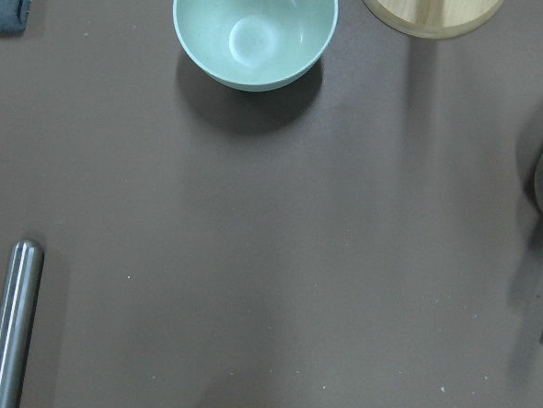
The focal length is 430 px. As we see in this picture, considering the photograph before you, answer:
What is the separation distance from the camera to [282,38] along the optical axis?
0.394m

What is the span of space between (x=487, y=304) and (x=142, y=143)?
1.092 feet

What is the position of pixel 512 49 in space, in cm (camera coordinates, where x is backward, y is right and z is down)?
(-39.5, 22.4, -14.4)

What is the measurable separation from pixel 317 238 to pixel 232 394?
0.148 meters

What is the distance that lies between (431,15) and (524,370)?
32.0 cm

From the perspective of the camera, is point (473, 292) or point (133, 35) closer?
point (473, 292)

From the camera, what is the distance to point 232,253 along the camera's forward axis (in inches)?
14.62

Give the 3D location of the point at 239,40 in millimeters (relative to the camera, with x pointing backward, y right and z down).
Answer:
(-395, -30, -153)

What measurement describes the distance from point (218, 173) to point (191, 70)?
103 millimetres

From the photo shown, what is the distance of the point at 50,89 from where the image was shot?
39.7 cm

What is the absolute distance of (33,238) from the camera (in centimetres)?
37.7

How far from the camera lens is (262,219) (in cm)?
37.5

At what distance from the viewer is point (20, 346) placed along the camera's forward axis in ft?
1.150

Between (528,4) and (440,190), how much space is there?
0.665 ft

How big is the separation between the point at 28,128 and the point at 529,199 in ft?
1.499

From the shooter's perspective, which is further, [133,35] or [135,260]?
[133,35]

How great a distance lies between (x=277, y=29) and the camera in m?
0.396

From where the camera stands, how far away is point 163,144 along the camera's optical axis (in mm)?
388

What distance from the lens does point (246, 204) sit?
0.378 meters

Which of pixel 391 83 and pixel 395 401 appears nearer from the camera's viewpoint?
pixel 395 401

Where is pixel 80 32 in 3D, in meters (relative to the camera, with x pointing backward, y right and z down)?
(-0.405, -0.183, -0.164)
